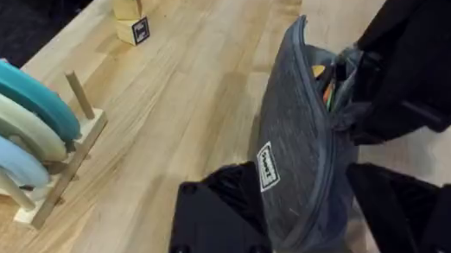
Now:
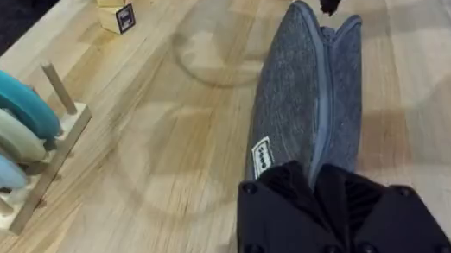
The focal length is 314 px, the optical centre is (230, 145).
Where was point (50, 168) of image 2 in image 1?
[69, 169]
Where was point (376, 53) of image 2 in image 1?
hidden
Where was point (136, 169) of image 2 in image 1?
[149, 171]
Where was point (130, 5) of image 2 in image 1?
[145, 19]
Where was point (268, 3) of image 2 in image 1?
[275, 17]
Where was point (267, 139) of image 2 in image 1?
[269, 144]
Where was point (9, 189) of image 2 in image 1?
[32, 187]
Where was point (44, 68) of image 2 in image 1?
[67, 76]
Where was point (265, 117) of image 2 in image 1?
[270, 124]
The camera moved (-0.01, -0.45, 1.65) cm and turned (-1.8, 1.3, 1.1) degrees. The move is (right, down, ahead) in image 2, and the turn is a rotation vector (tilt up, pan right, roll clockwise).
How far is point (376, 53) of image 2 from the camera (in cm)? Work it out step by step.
Match in image 1: hidden, so can't triangulate
Depth by eye ≈ 39.3 cm
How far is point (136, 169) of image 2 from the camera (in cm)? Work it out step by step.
Match in image 1: (149, 171)
Lens distortion: small
Corrected for the turn = (149, 171) rotated by (1.8, -1.3, -1.1) degrees = (142, 163)
Parallax in x = 142 - 136 = 6 px, too small to triangulate
Depth by eye ≈ 27.7 cm
